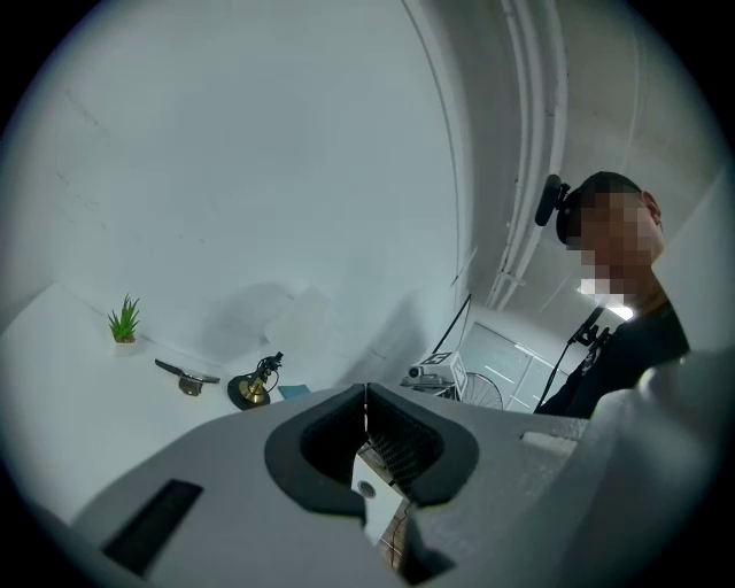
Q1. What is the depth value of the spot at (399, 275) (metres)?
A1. 0.896 metres.

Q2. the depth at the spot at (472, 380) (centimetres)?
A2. 116.6 centimetres.

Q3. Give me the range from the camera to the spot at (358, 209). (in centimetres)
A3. 55.4 centimetres.

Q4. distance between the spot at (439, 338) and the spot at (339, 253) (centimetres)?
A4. 212.8 centimetres.

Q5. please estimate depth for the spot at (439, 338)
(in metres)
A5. 2.253 metres.

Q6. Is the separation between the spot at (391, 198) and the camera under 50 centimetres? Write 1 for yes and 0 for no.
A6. 0

